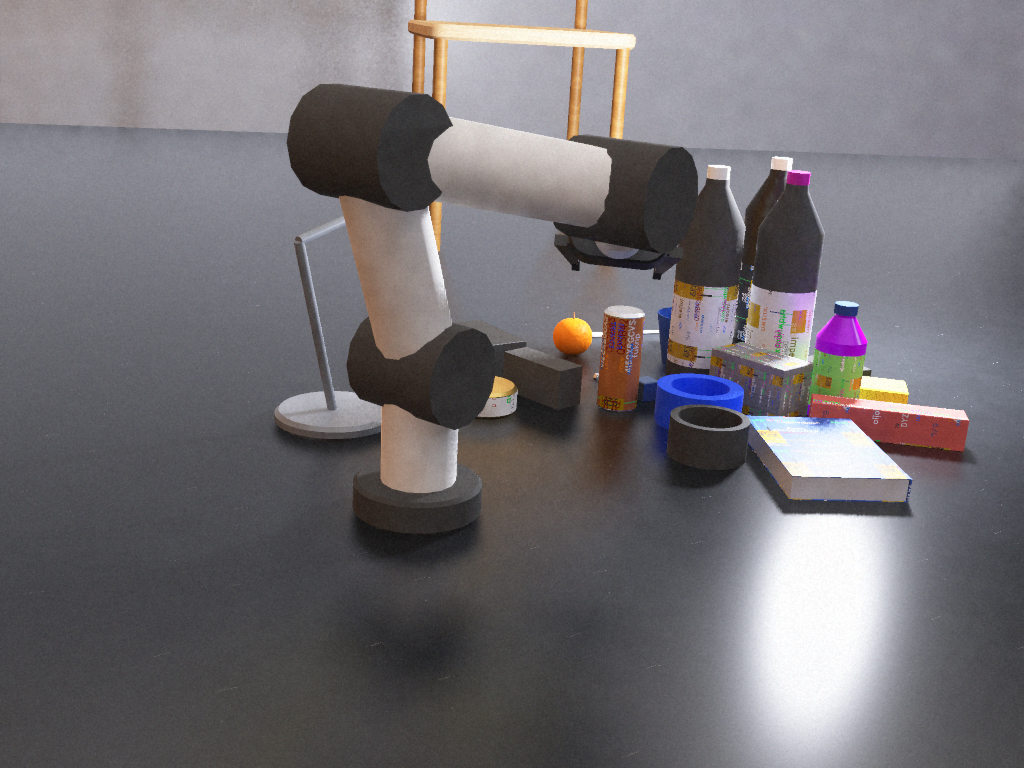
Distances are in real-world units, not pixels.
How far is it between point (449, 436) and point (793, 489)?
1.304 feet

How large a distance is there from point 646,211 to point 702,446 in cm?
38.0

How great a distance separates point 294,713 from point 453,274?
1.494 m

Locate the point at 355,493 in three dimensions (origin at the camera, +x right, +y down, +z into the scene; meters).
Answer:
(-0.157, 0.110, 1.177)

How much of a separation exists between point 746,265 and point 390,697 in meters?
1.054

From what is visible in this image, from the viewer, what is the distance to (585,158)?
3.552 feet

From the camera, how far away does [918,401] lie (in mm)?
1664

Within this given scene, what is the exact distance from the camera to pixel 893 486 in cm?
129.8

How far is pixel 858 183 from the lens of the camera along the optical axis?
3.973 m

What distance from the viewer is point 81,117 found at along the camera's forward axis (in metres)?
4.301

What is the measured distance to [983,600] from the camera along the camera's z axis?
1088mm

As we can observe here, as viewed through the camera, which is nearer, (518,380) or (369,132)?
(369,132)

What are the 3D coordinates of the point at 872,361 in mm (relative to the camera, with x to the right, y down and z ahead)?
(568, -35, 1851)

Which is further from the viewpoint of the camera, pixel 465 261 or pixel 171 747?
pixel 465 261

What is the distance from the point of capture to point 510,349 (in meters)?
1.652

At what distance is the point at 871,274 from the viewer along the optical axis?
250.8cm

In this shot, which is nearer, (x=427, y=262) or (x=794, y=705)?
(x=794, y=705)
